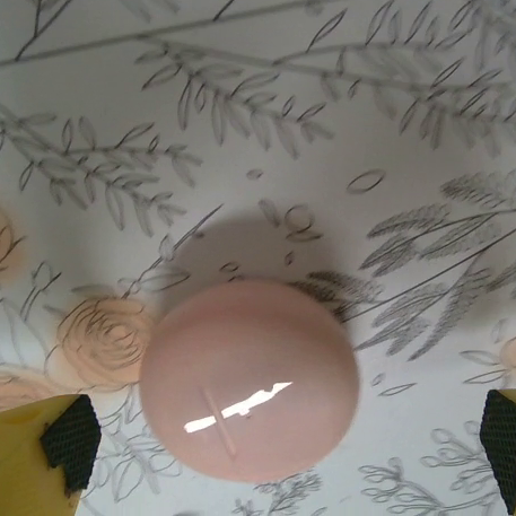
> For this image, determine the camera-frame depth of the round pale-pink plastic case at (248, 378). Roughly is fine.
Roughly 9 cm
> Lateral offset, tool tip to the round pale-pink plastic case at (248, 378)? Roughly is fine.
Left 1 cm
